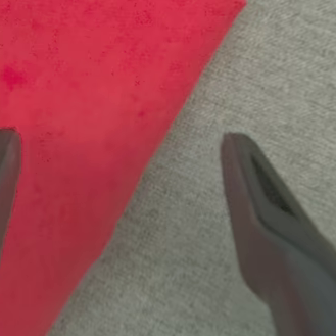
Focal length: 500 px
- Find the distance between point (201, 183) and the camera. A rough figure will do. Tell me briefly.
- Looks like 152 mm.
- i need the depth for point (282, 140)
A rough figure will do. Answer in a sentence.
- I'd estimate 148 mm.
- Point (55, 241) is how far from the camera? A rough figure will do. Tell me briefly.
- About 148 mm.
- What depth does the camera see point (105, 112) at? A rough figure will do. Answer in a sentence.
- I'd say 139 mm.
